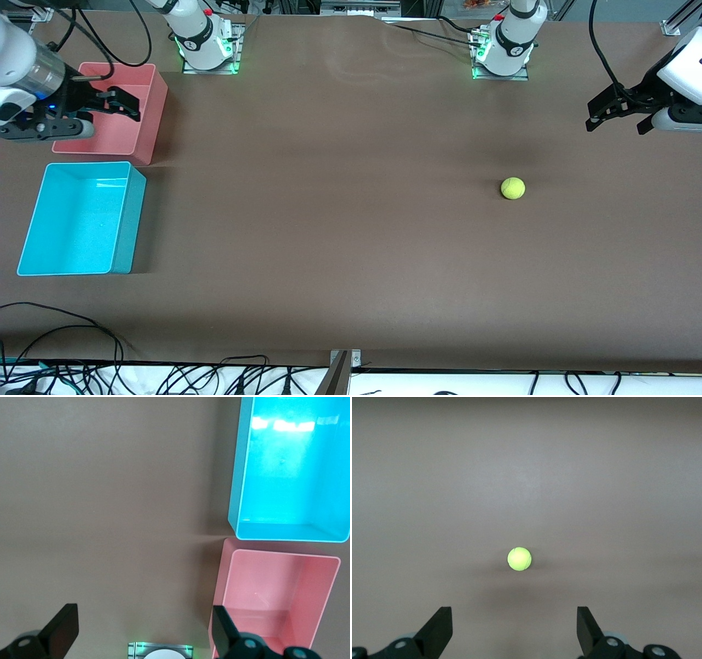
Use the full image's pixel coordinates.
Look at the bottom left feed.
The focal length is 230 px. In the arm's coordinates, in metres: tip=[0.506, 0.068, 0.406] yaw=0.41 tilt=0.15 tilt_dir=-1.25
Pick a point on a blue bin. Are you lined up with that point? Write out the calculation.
Blue bin: pixel (235, 472)
Spot straight below the gripper: (158, 508)
Error right in the image ~ 0.168 m
Error up in the image ~ 0.082 m
Image right, in the arm's axes = (cos(yaw), sin(yaw)) = (cos(0.41), sin(0.41)) = (0.917, 0.399)
Image up, in the arm's axes = (-sin(yaw), cos(yaw)) = (-0.399, 0.917)
Move = error right * image right + error up * image up = 0.168 * (0.917, 0.399) + 0.082 * (-0.399, 0.917) = (0.121, 0.142) m
Goal = tip + move = (0.506, 0.068) + (0.121, 0.142) = (0.627, 0.210) m
Distance to move = sqrt(0.121**2 + 0.142**2) = 0.187 m
Lined up (within 0.02 m)? 0.187 >= 0.02, so no
